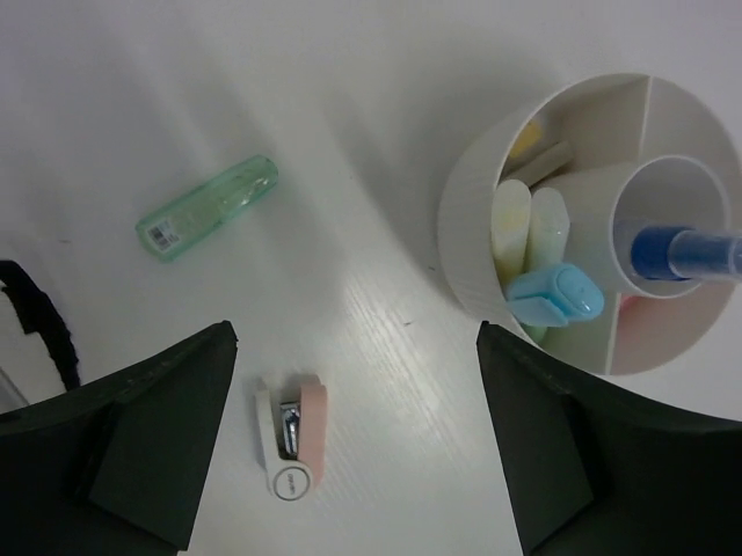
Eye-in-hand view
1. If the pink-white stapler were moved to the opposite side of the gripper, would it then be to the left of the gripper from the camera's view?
no
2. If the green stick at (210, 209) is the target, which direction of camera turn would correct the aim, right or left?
left
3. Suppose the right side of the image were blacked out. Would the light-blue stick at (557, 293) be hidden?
yes
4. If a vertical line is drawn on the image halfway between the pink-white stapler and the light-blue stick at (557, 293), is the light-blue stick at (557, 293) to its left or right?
right
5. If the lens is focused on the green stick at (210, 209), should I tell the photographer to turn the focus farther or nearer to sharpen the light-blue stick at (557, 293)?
nearer
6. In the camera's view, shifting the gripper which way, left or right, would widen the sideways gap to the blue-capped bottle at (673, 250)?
left
